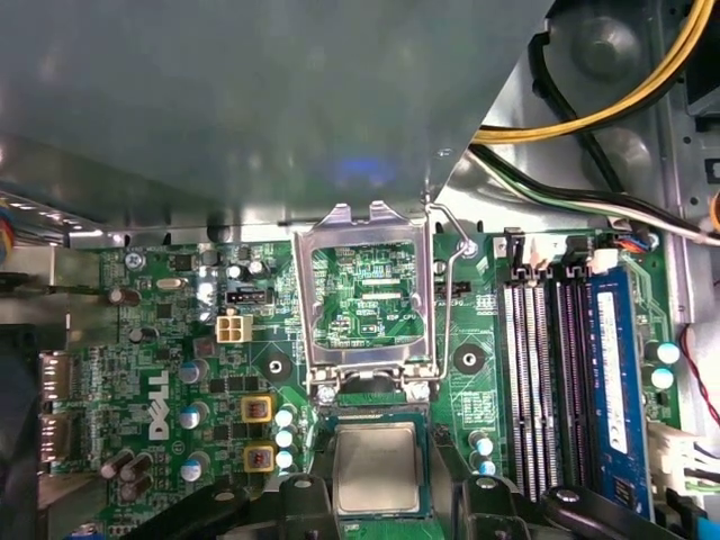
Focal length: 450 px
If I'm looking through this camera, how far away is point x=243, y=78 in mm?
roughly 74 millimetres
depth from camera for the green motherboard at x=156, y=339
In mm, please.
roughly 175 millimetres
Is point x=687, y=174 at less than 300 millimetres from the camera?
yes
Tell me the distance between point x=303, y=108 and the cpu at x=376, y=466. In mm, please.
roughly 129 millimetres
